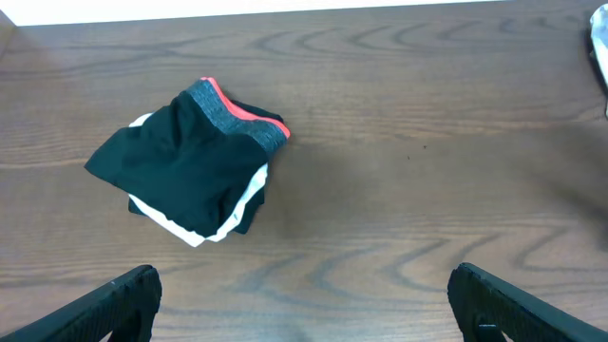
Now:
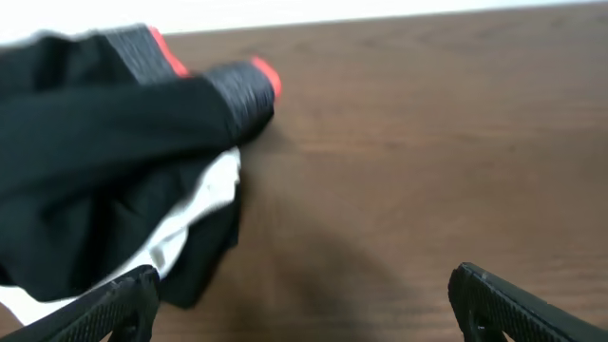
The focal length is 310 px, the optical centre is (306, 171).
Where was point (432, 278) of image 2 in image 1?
[360, 224]
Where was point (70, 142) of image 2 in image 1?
[209, 182]
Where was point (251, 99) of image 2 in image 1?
[275, 145]
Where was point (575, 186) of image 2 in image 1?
[450, 175]
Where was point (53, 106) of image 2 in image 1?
[199, 167]
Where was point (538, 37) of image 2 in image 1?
[483, 41]
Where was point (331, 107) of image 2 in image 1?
[319, 107]
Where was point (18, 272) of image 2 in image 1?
[198, 229]
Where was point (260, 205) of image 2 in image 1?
[275, 180]
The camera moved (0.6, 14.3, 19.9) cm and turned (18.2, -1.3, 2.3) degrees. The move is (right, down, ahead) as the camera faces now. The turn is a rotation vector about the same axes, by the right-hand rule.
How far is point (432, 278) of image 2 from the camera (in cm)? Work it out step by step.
In image 1: (360, 224)
Lens distortion: small
Corrected for the turn = (360, 224) rotated by (-18.2, 1.3, -2.3) degrees = (378, 333)
Shift in y = 333 − 278 = 55 px
Pixels from centre = 333 − 171 = 162 px
Depth = (focal length × move down − pixels from centre × move ahead) / shift = (310 × 14.3 − 162 × 19.9) / 55 = (4433 − 3223.8) / 55 = 1209.2 / 55 = 22.0 cm
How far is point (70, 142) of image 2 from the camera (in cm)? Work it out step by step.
In image 1: (209, 182)
Lens distortion: small
Corrected for the turn = (209, 182) rotated by (-18.2, 1.3, -2.3) degrees = (213, 289)
Shift in y = 289 − 142 = 147 px
Pixels from centre = 289 − 171 = 118 px
Depth = (focal length × move down − pixels from centre × move ahead) / shift = (310 × 14.3 − 118 × 19.9) / 147 = (4433 − 2348.2) / 147 = 2084.8 / 147 = 14.2 cm
